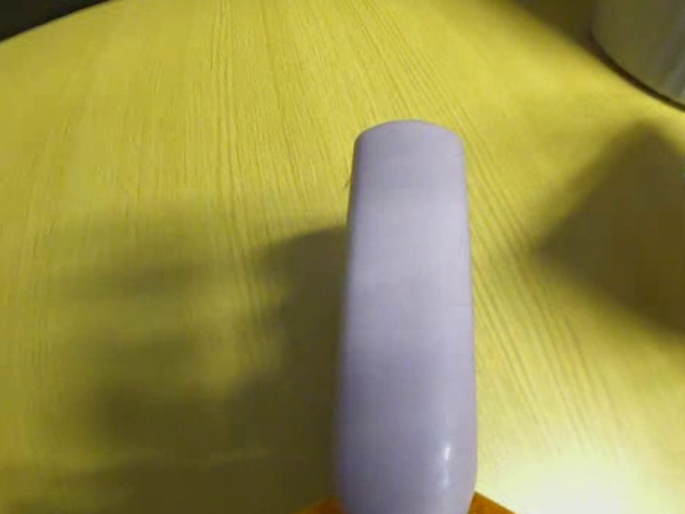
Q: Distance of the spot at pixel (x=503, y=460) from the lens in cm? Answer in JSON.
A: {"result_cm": 19.0}
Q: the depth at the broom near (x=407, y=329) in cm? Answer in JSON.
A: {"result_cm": 12.5}
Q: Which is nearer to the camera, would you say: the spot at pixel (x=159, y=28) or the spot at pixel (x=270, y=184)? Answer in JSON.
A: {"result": "spot at pixel (x=270, y=184)"}
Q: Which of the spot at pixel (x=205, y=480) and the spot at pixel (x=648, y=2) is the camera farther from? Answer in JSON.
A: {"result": "spot at pixel (x=648, y=2)"}
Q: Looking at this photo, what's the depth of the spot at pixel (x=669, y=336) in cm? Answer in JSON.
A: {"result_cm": 21.0}
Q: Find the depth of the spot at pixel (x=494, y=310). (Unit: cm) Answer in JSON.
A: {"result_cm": 22.6}
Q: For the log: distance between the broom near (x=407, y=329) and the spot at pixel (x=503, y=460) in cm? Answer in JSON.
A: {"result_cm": 12.0}
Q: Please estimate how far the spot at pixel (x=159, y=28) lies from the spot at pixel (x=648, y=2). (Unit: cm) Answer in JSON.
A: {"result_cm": 40.7}
